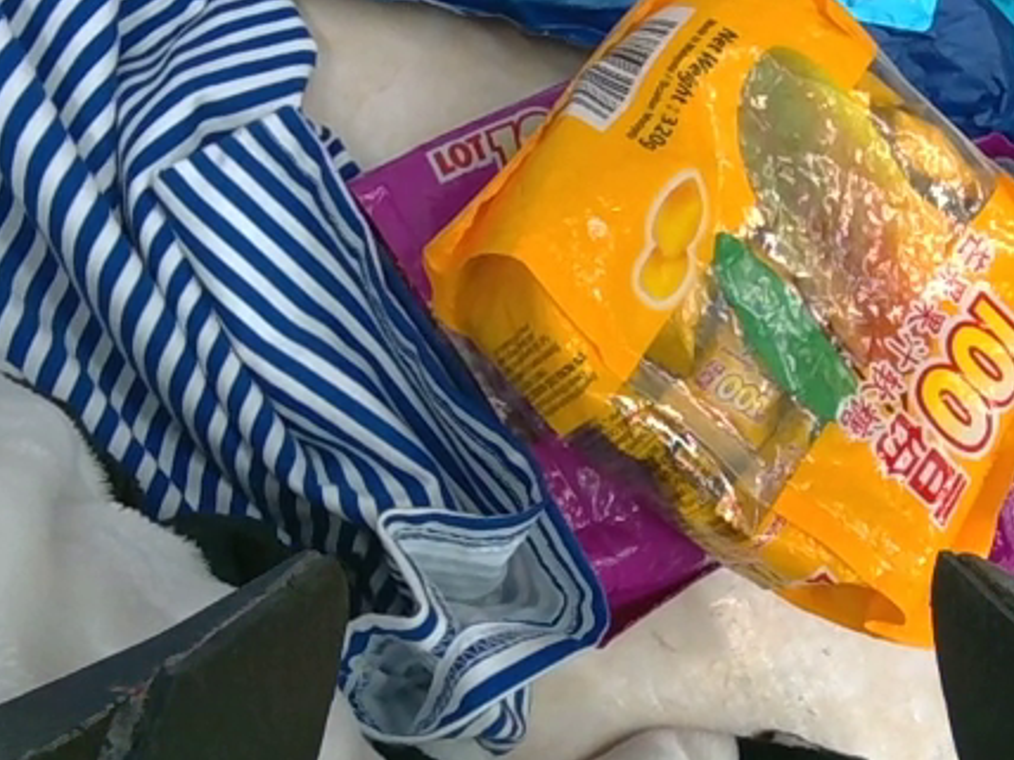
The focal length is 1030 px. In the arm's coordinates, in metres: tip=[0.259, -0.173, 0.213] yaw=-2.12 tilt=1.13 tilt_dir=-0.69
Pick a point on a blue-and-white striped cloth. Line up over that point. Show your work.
Blue-and-white striped cloth: at (17, 79)
Going straight down, the gripper lands at: (501, 632)
Error right in the picture ≈ -0.137 m
Error up in the picture ≈ 0.149 m
Picture right, in the arm's axes = (cos(yaw), sin(yaw)) = (cos(-2.12), sin(-2.12)) = (-0.522, -0.853)
Picture up, in the arm's axes = (-sin(yaw), cos(yaw)) = (0.853, -0.522)
Move = error right · picture right + error up · picture up = -0.137 · (-0.522, -0.853) + 0.149 · (0.853, -0.522) = (0.199, 0.039) m
Goal = tip + move = (0.259, -0.173) + (0.199, 0.039) = (0.458, -0.134) m
Distance to move = √(0.199² + 0.039²) = 0.203 m
Already lined up (within 0.02 m)? 0.203 ≥ 0.02, so no
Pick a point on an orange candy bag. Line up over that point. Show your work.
Orange candy bag: at (749, 271)
Going straight down, the gripper lands at: (501, 632)
Error right in the picture ≈ 0.055 m
Error up in the picture ≈ 0.092 m
Picture right, in the arm's axes = (cos(yaw), sin(yaw)) = (cos(-2.12), sin(-2.12)) = (-0.522, -0.853)
Picture up, in the arm's axes = (-sin(yaw), cos(yaw)) = (0.853, -0.522)
Move = error right · picture right + error up · picture up = 0.055 · (-0.522, -0.853) + 0.092 · (0.853, -0.522) = (0.050, -0.095) m
Goal = tip + move = (0.259, -0.173) + (0.050, -0.095) = (0.309, -0.268) m
Distance to move = √(0.050² + (-0.095)²) = 0.107 m
Already lined up (within 0.02 m)? 0.107 ≥ 0.02, so no
